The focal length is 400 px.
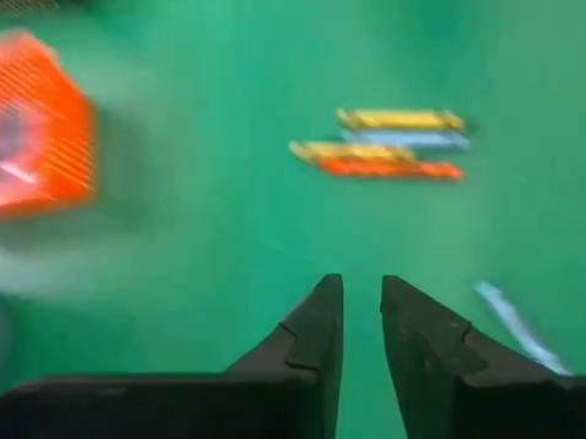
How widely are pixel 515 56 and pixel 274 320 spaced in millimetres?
245

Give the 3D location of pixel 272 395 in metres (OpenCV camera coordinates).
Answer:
(-0.002, 0.016, 0.035)

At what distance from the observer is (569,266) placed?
0.740ft

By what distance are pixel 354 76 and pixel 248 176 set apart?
0.351 feet

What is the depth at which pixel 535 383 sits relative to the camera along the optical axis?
39mm

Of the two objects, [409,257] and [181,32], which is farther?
[181,32]

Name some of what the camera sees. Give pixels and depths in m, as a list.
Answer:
- silvery crayon (519, 326): 0.223 m

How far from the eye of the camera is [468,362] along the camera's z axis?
0.058m

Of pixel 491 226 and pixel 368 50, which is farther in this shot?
pixel 368 50

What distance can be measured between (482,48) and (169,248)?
0.874 ft

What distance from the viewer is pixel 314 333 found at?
0.231 ft

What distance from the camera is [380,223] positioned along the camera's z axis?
0.260 meters

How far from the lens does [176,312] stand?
28.3cm

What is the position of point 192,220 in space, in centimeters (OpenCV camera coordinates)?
(-7.3, 0.1, 29.6)

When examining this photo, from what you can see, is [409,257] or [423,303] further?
[409,257]

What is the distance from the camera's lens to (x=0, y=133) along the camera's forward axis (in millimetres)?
346

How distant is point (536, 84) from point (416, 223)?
126 millimetres

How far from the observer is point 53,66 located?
305mm
